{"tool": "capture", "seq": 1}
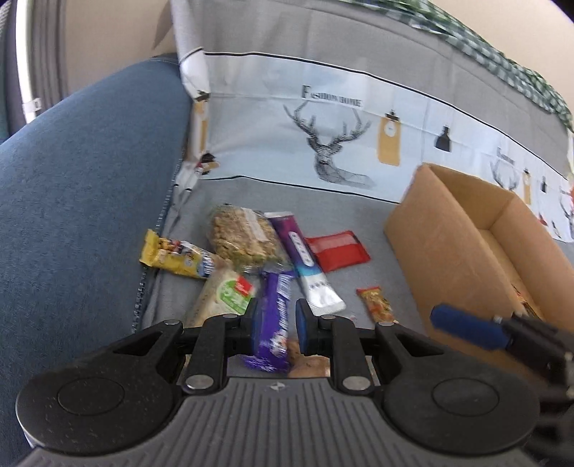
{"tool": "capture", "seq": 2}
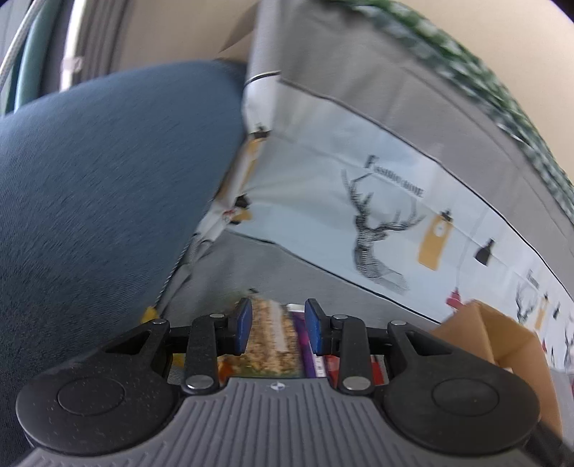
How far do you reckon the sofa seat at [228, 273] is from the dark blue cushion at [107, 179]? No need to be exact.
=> 204 millimetres
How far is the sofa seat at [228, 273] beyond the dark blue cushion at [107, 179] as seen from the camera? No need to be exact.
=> 188 millimetres
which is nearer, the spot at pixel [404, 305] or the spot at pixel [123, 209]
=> The spot at pixel [123, 209]
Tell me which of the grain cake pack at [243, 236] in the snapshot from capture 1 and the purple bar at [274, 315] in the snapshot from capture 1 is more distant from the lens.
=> The grain cake pack
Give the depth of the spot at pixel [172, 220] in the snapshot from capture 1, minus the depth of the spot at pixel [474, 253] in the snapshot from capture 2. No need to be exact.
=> -180 millimetres
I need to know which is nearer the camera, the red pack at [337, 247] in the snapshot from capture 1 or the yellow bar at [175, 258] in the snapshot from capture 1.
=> The yellow bar
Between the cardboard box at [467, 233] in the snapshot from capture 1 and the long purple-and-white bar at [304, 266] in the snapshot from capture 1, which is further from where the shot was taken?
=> The long purple-and-white bar
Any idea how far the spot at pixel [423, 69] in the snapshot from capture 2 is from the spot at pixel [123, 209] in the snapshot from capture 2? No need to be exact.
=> 515 millimetres
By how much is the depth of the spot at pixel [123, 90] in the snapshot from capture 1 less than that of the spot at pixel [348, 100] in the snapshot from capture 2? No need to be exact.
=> 158 millimetres
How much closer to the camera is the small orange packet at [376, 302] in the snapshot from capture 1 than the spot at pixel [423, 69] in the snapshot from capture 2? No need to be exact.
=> 76 millimetres
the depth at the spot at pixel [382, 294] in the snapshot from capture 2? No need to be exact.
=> 396 millimetres
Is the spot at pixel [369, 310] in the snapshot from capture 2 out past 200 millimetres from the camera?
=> Yes
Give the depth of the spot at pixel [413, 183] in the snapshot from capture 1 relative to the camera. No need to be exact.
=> 336 millimetres
